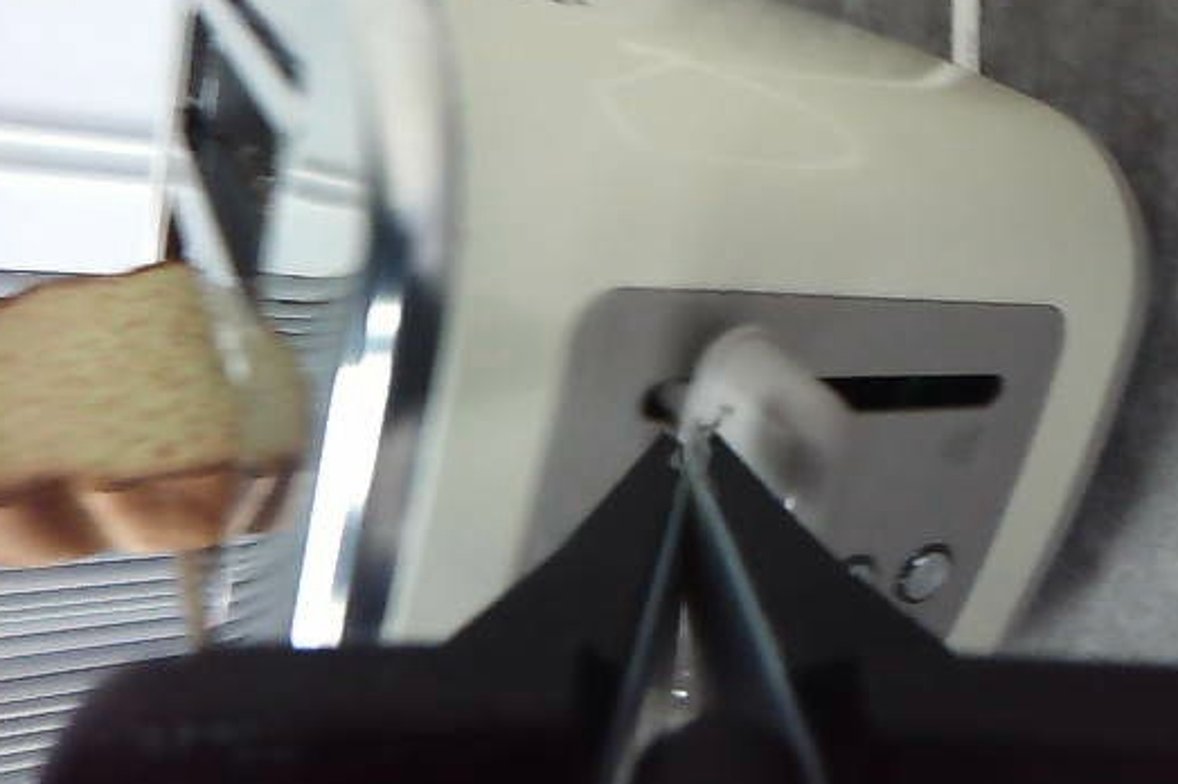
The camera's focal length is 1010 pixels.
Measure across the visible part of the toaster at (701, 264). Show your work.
True size ≈ 21.7 cm
Edge pixels: (194, 263), (1142, 266)
Apparent size = √((1142 - 194)² + (266 - 263)²) = 948 px
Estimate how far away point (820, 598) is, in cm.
8.9
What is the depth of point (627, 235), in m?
0.15
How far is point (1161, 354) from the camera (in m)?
0.23
